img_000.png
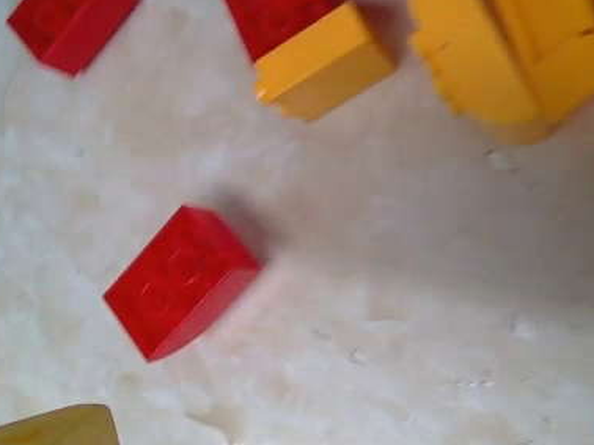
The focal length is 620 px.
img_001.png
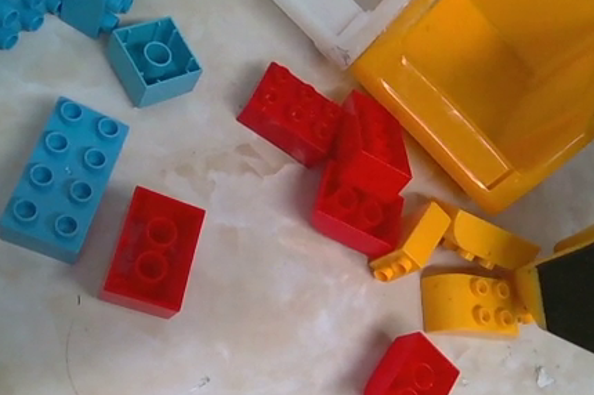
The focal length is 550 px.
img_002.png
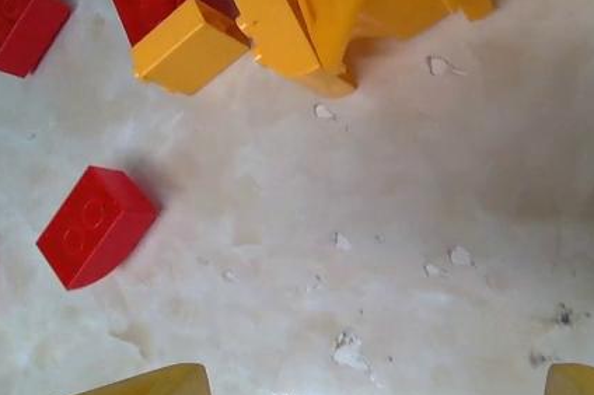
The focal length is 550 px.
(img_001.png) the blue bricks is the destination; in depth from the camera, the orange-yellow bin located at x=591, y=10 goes closer
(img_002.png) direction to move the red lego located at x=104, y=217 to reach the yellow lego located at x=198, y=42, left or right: right
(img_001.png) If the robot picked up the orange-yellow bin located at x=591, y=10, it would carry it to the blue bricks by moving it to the left in the frame.
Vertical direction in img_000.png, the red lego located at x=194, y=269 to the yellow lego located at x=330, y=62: up.
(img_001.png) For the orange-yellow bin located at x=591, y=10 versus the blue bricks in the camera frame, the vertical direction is up.
